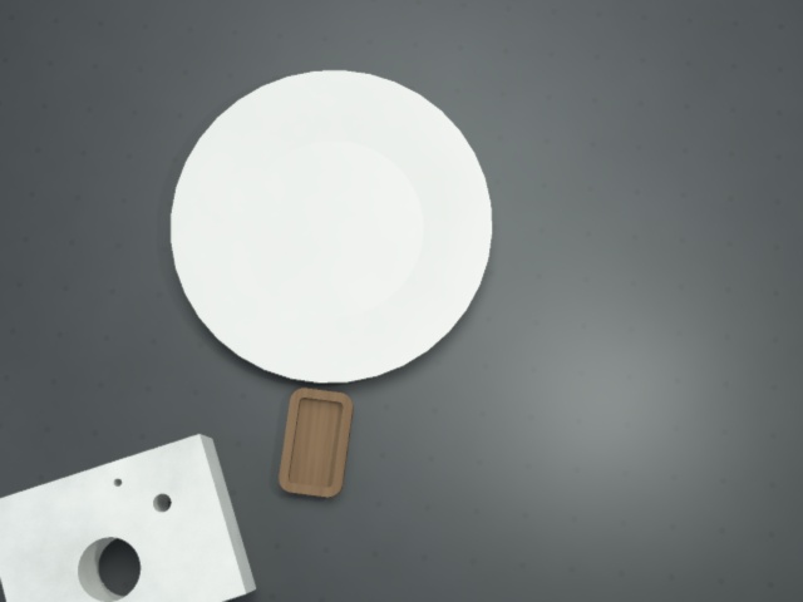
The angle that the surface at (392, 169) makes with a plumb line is 89 degrees.
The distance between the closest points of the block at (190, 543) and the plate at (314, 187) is 6.4 cm.
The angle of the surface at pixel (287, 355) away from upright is 70 degrees.
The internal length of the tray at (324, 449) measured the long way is 6.4 cm.
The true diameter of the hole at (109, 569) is 4.5 cm.
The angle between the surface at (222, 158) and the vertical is 70 degrees.
